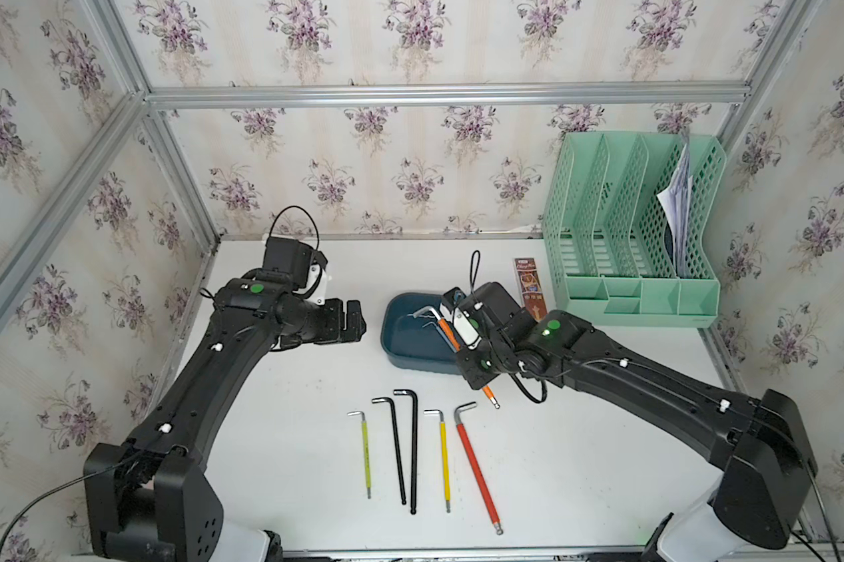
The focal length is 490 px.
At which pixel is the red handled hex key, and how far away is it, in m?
(478, 478), 0.848 m
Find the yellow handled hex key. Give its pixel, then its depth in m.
(445, 439), 0.895 m
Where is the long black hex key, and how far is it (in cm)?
(414, 478), 84.6 cm
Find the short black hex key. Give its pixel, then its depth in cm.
(384, 399), 94.4 cm
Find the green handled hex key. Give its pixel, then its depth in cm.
(367, 470), 86.4 cm
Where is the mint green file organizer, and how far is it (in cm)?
(635, 222), 124.8 cm
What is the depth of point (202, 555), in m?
0.449
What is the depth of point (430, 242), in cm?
124.1
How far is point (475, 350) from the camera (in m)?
0.721
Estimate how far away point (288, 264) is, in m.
0.641
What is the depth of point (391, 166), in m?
1.128
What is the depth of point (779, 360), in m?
0.935
